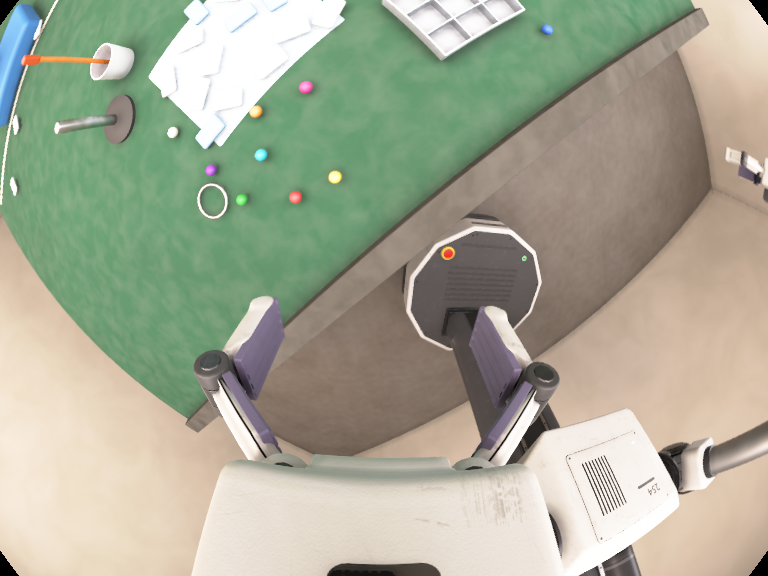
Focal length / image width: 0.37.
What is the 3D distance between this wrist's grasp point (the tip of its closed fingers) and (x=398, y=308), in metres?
1.220

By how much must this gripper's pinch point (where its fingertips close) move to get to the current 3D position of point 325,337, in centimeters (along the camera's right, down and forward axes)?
(-30.3, 24.2, 129.1)

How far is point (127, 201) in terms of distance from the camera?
1.132ft

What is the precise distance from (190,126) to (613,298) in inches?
82.42

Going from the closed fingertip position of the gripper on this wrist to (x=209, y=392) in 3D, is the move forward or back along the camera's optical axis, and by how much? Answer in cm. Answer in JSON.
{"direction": "back", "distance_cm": 5.3}

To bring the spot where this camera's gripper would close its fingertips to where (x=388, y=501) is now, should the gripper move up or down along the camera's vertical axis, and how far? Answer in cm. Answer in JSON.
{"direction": "down", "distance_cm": 2.4}

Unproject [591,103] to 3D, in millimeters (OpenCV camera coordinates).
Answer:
(318, -283, 279)

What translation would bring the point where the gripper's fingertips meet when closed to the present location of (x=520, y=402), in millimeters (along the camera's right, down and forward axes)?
(48, 21, -56)

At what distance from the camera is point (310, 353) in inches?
58.31

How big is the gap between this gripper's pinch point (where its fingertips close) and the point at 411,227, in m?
0.269

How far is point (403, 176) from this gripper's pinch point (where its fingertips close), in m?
0.292

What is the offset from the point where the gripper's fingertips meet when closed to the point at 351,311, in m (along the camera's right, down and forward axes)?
(-0.155, 0.097, 1.214)

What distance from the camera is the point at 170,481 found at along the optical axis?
104.7 cm

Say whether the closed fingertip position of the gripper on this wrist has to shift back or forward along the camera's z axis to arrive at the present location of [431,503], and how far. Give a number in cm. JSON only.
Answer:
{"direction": "back", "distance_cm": 9.4}

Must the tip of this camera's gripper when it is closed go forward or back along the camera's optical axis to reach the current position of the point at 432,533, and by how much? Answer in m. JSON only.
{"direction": "back", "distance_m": 0.099}

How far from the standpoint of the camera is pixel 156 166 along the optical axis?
325 mm

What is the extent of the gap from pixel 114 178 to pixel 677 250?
2.560m

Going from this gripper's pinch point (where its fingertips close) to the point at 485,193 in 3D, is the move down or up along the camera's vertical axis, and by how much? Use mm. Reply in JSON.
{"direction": "up", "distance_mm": 149}

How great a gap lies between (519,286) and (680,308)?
3.808ft

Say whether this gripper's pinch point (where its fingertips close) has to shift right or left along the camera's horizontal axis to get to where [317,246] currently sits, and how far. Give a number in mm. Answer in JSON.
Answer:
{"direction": "left", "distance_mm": 99}
